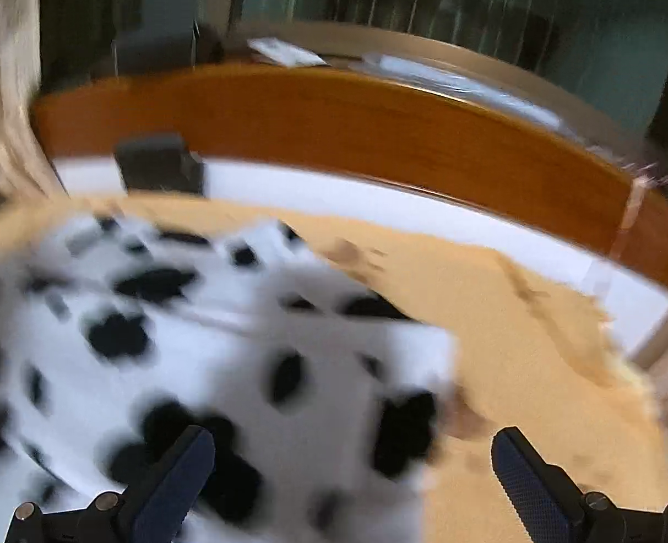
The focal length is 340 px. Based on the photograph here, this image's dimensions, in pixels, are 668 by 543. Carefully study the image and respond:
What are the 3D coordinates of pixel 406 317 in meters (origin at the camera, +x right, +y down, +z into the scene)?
(0.048, 0.030, 0.220)

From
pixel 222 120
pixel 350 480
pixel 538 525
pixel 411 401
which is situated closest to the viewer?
pixel 538 525

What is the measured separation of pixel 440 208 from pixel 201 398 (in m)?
0.319

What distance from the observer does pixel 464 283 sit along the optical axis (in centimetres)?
30.8

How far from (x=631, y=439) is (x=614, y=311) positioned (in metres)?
0.289

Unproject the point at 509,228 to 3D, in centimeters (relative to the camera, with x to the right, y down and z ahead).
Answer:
(20.6, -5.8, 36.5)

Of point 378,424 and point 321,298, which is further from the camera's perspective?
point 321,298

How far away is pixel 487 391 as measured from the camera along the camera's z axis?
213 millimetres

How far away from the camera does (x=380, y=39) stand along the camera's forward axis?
0.344 metres

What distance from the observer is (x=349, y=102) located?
0.317 m

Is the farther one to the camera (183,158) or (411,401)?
(183,158)

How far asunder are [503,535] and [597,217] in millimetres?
366

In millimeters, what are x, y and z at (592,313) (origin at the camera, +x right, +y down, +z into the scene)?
(275, 32, 284)

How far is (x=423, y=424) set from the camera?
0.524ft

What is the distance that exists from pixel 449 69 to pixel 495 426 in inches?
14.49

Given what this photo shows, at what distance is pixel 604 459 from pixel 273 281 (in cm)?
28.9

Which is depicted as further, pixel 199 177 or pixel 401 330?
pixel 199 177

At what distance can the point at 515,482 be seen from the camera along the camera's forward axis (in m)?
0.074

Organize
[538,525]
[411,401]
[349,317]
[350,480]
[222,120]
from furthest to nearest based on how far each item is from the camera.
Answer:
[222,120], [349,317], [411,401], [350,480], [538,525]

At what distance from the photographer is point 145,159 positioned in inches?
14.22

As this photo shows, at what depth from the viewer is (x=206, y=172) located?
394mm

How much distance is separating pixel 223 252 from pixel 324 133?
0.167 metres

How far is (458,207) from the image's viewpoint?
36.7 centimetres
